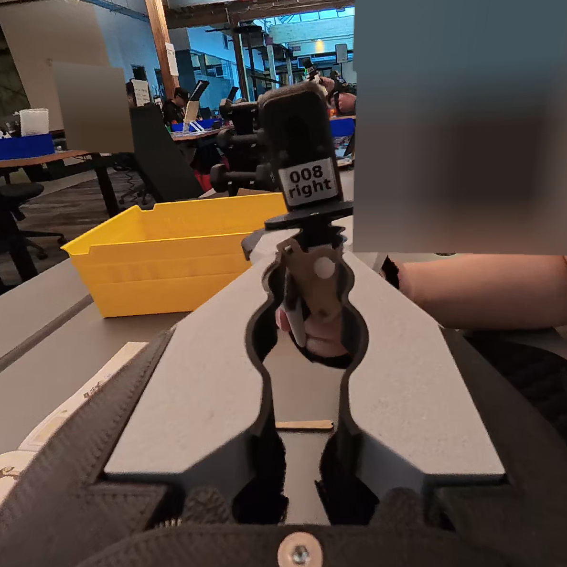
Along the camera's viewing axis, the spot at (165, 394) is 3.1 inches out.
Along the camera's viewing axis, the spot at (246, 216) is 25.5 inches out.
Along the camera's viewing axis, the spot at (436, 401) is 2.9 inches out.
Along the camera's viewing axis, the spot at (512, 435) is 2.6 inches out.
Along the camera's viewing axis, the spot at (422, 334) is 3.6 inches out.
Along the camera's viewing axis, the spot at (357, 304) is 4.0 inches out.
